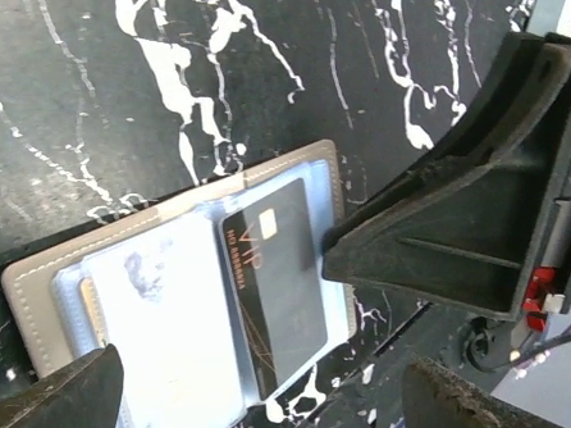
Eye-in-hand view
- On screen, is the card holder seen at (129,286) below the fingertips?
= no
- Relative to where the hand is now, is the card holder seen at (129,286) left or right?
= left
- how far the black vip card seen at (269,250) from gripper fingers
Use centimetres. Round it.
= 9
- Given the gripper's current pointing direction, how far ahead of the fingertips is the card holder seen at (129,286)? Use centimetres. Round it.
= 4
